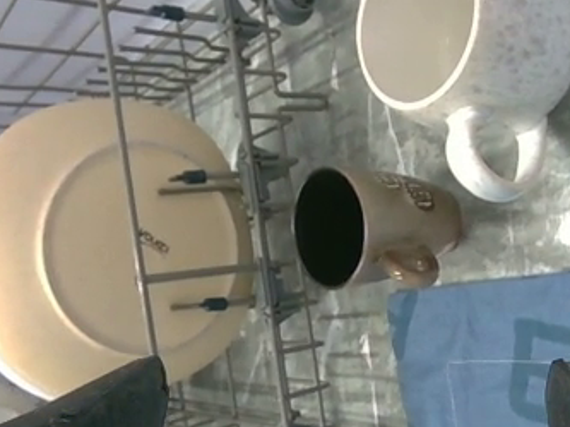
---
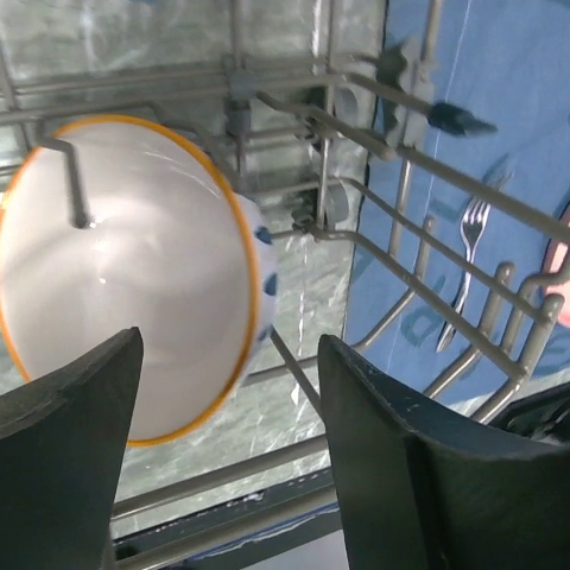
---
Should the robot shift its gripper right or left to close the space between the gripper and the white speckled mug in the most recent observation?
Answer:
left
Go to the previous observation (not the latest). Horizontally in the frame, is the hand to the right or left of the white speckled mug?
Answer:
left
